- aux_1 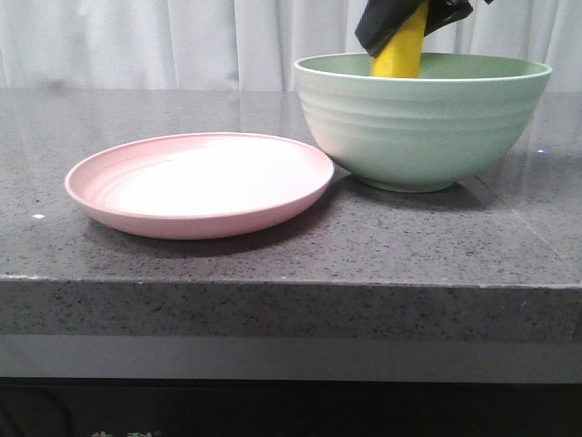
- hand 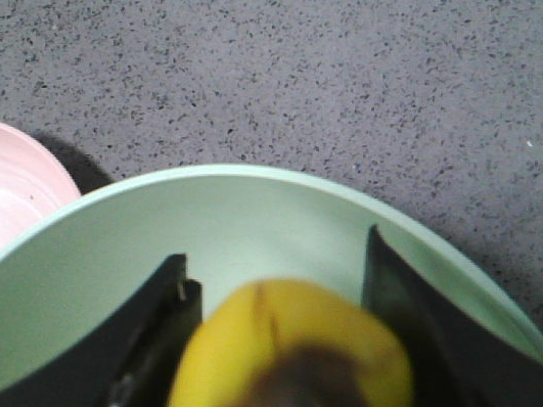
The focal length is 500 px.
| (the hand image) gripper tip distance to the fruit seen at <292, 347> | 4.0cm |
